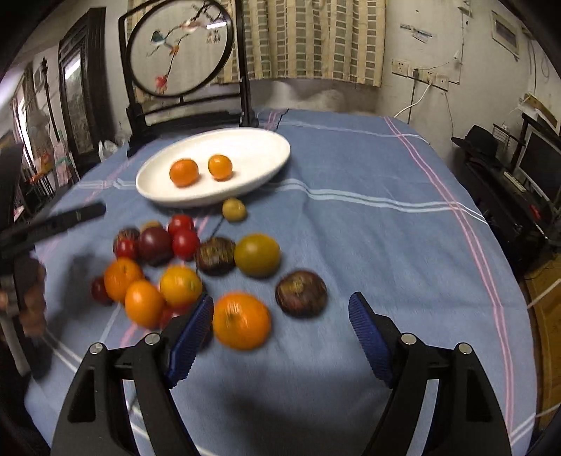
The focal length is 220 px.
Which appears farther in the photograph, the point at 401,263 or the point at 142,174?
the point at 142,174

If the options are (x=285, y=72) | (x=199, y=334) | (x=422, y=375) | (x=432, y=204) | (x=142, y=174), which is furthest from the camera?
(x=285, y=72)

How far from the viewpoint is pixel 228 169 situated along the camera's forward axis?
0.291 meters

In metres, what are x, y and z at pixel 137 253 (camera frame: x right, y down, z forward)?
(-0.151, 0.016, 0.190)

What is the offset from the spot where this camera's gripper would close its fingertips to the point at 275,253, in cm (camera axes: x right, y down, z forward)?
(-0.6, -2.4, 5.3)

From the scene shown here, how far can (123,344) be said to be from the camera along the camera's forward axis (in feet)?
0.451

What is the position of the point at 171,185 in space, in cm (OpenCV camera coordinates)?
(-17.8, -8.7, 30.9)

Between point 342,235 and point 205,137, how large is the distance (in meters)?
0.350

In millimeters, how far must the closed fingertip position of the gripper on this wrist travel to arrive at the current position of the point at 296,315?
36

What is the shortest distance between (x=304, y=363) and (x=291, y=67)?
1092mm

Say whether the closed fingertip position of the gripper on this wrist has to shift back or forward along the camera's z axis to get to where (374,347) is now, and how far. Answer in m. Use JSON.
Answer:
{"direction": "back", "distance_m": 0.053}

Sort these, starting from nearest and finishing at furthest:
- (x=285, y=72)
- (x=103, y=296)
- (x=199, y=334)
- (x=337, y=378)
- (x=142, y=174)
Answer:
(x=199, y=334)
(x=337, y=378)
(x=103, y=296)
(x=142, y=174)
(x=285, y=72)

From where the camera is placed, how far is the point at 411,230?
22.3cm

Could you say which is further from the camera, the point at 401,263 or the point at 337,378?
the point at 401,263

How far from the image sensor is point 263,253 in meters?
0.176

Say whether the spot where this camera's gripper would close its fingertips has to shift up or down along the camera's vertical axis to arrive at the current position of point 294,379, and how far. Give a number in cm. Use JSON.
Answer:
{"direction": "down", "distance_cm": 6.2}

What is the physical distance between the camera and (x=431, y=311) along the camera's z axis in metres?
0.151

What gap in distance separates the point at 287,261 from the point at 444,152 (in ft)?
4.281

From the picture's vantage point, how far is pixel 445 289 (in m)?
0.162

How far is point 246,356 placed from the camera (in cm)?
14.2

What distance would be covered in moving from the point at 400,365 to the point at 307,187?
259mm

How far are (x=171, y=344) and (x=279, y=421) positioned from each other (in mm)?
99

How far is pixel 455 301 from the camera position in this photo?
0.494 feet

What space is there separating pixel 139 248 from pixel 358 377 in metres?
0.230

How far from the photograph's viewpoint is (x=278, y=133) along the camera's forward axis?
0.474 metres

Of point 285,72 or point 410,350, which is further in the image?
point 285,72

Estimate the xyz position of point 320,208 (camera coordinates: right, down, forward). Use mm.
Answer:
(48, -37, 257)
